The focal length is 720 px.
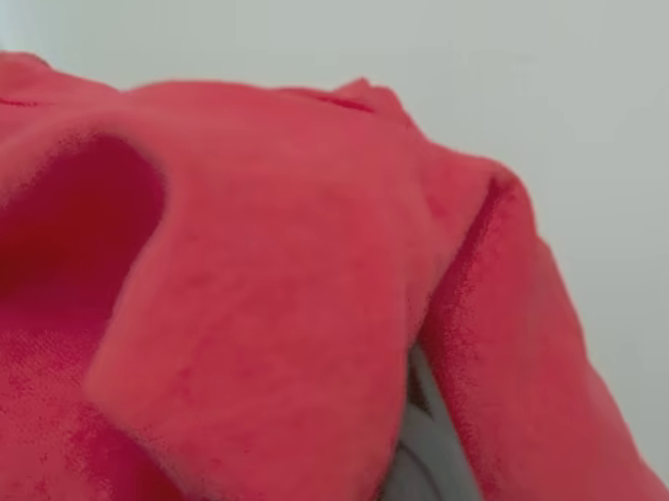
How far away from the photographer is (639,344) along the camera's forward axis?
23.82 inches

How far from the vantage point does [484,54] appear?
59.8 centimetres

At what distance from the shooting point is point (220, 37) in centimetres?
77.5

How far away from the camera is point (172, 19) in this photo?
2.653 feet

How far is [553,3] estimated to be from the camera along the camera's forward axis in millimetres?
548

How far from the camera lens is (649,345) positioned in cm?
60.1

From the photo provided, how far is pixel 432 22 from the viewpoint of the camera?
61.8cm
